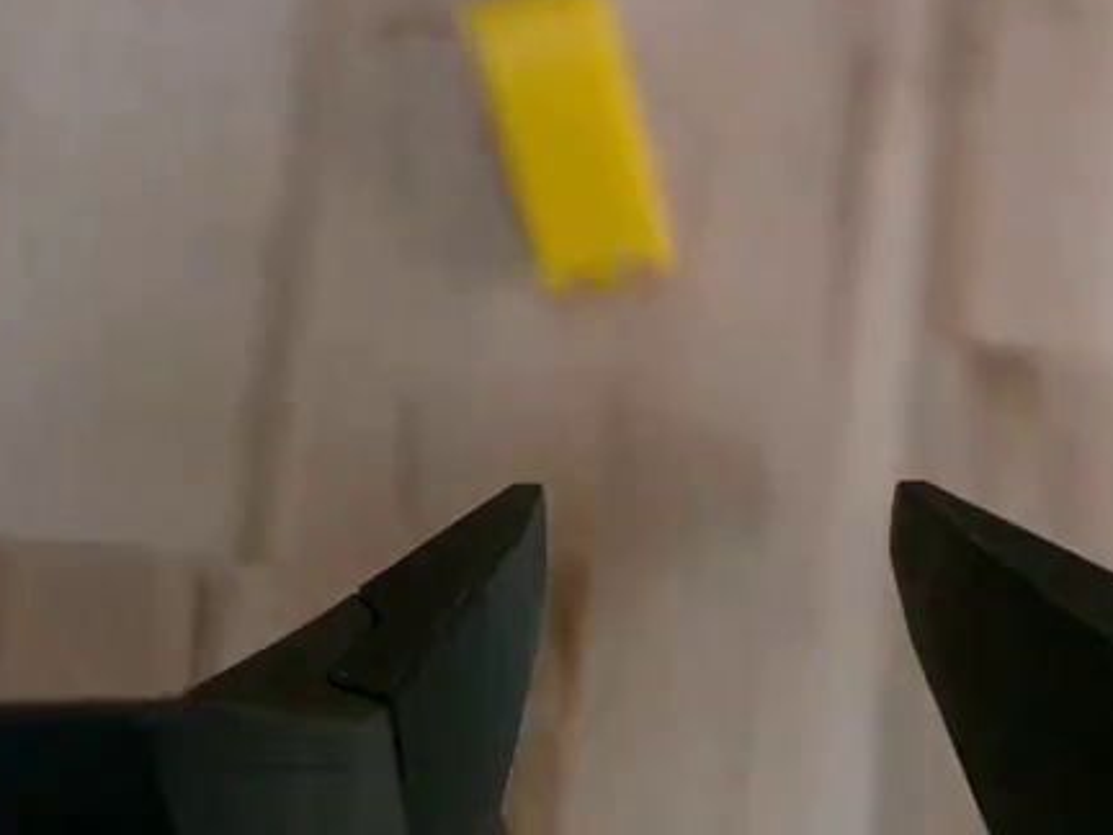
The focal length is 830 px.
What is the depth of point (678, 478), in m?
0.122
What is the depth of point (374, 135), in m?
0.123
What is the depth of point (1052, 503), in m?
0.126
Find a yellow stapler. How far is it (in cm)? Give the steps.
Pixel: (562, 137)
Endpoints: (498, 151), (642, 109)
Apparent size = √((642 − 498)² + (151 − 109)²) = 150 px
Physical size ≈ 1.9 cm
Distance = focal length × physical size / apparent size = 830 × 1.9 / 150 = 10.5 cm
